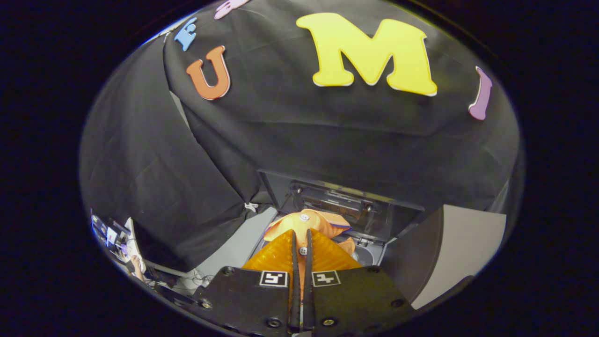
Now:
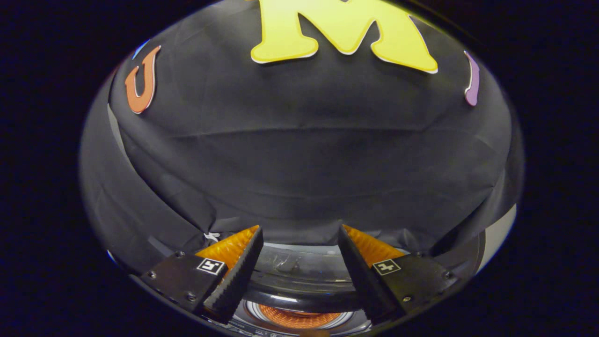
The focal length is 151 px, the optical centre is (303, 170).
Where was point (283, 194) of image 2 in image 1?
[322, 169]
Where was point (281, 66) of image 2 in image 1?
[331, 88]
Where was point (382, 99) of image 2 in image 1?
[391, 113]
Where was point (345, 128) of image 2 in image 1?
[367, 129]
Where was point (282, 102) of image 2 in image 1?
[330, 110]
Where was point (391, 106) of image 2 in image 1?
[397, 117]
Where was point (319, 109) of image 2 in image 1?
[352, 116]
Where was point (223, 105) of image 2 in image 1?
[291, 105]
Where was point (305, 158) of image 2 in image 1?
[341, 145]
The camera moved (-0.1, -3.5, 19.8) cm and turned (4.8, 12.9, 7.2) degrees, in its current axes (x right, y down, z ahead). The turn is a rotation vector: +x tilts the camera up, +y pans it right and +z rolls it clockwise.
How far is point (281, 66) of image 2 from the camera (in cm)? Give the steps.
Match in image 1: (331, 88)
Lens distortion: too large to triangulate
Depth by eye: about 20.0 cm
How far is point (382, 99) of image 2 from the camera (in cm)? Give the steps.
Match in image 1: (391, 113)
Lens distortion: too large to triangulate
Depth by eye: about 22.5 cm
